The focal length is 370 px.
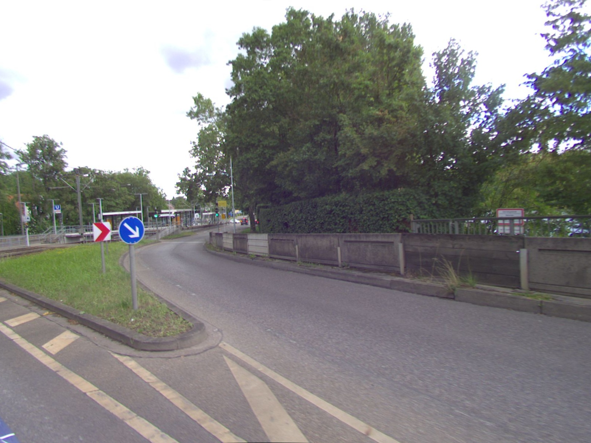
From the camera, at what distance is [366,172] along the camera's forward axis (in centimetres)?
1115

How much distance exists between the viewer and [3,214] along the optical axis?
2022 inches

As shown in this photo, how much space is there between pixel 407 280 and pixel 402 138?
3721 mm

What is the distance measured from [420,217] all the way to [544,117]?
11.6 ft

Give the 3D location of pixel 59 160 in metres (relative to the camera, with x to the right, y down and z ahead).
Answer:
(-35.65, -8.99, 53.28)

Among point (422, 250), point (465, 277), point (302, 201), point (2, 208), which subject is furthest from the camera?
point (2, 208)

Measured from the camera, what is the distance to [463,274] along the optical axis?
7.31 meters

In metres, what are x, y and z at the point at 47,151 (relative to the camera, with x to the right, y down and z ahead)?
(-36.98, -10.11, 52.45)

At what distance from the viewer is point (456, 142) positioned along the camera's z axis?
9.85 meters

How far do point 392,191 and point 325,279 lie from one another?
3.52 metres

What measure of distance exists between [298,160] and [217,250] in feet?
26.4

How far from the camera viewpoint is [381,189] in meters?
12.0

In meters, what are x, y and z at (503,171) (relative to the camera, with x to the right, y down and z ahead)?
(5.58, -1.31, 10.36)

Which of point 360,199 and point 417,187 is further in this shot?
point 360,199

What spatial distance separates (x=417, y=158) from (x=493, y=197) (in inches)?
99.8

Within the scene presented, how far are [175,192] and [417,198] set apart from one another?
33.1 meters

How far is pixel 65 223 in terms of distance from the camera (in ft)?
221

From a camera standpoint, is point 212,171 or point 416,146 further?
point 212,171

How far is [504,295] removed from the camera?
6540mm

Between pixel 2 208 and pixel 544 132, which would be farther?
pixel 2 208

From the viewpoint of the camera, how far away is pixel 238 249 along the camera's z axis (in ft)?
55.3

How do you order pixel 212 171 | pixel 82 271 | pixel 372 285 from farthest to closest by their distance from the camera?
pixel 212 171
pixel 82 271
pixel 372 285

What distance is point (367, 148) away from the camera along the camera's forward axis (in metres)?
10.9
